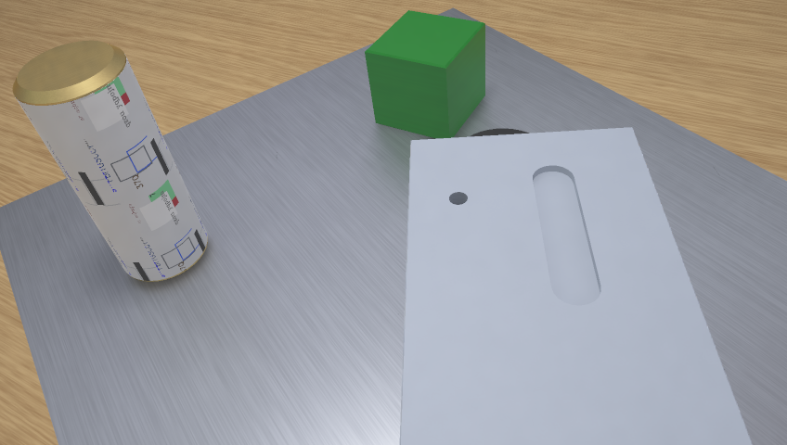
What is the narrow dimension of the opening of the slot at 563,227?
0.8 inches

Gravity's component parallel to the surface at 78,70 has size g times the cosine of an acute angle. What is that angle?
90°

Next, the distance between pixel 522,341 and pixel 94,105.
8.6 inches

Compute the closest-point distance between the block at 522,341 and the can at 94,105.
5.2 inches

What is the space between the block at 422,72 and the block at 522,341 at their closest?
3.6 inches

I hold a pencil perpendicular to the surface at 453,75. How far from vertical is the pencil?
90°

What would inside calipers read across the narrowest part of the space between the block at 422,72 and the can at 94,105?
5.8 inches

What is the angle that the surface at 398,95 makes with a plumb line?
0°

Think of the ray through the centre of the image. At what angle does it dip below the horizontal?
45°

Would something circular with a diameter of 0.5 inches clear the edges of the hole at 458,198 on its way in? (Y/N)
N

